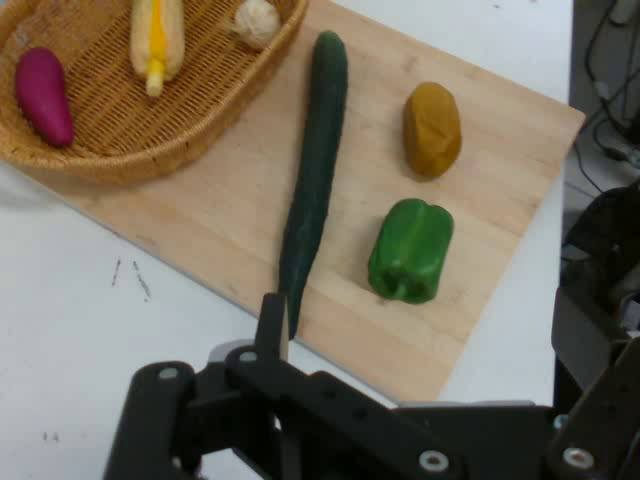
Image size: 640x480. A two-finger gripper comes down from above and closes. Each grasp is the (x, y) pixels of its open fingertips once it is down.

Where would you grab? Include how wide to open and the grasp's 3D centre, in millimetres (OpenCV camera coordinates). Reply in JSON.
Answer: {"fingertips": [[365, 238], [454, 265]], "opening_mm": 83, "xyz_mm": [79, 11, 541]}

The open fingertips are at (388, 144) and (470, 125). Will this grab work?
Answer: Yes

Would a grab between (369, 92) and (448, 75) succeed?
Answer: No

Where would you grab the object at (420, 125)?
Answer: [[393, 135], [465, 134]]

